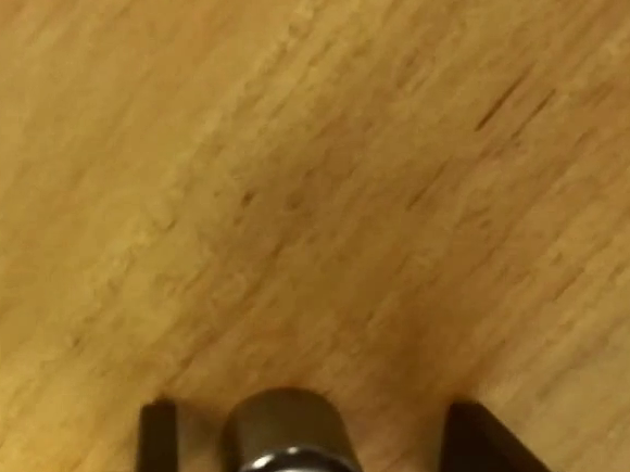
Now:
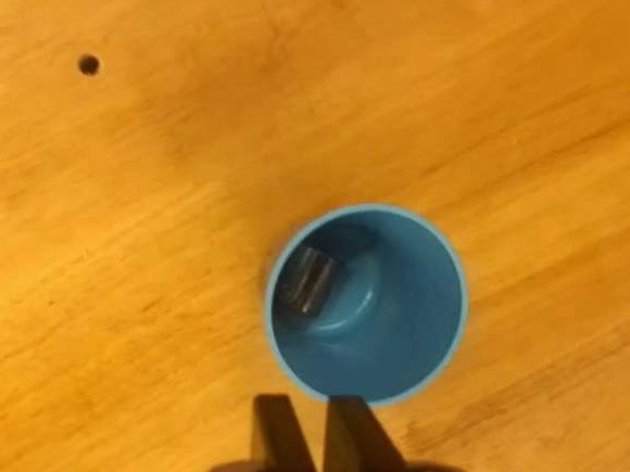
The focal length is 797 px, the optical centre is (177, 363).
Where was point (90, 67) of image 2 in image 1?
out of view
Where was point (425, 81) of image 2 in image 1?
out of view
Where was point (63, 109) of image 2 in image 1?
out of view
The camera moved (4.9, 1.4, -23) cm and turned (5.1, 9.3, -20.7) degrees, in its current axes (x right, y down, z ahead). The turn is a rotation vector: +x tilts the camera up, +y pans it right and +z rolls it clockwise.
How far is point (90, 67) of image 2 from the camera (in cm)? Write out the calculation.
Same point in image 1: out of view, so can't triangulate
Depth by eye ≈ 36.1 cm
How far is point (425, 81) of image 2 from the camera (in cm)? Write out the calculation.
Same point in image 1: out of view, so can't triangulate
Depth by eye ≈ 35.8 cm
